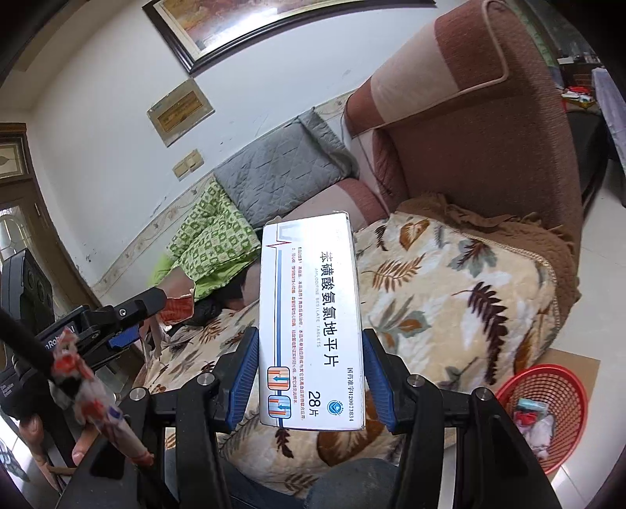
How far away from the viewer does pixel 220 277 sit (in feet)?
3.084

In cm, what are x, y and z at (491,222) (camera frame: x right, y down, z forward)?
(43.3, -11.5, 43.9)

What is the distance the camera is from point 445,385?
11.21 inches

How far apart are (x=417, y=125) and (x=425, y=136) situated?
1.92 inches

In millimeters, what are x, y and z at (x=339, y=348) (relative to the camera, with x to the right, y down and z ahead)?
(14, 35, 103)

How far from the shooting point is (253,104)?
968mm

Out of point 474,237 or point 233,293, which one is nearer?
point 474,237

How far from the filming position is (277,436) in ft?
1.125

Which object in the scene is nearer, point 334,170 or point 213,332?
point 213,332

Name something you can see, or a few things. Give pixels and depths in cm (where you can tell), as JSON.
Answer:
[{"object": "red bin", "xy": [548, 407]}, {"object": "white medicine box", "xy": [311, 313], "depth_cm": 11.2}]

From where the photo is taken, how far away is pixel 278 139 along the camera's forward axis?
35.98 inches

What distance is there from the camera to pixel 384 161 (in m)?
0.885

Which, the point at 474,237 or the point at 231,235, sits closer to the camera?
the point at 474,237

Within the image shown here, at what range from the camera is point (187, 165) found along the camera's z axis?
1.021m

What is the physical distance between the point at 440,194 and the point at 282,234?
73.0cm

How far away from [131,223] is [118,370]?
2.906 feet

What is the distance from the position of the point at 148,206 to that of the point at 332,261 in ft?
4.344

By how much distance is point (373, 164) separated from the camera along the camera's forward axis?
890 millimetres
